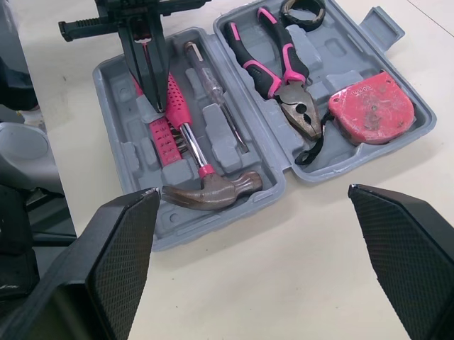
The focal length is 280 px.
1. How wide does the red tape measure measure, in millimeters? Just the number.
62
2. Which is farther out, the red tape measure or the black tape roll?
black tape roll
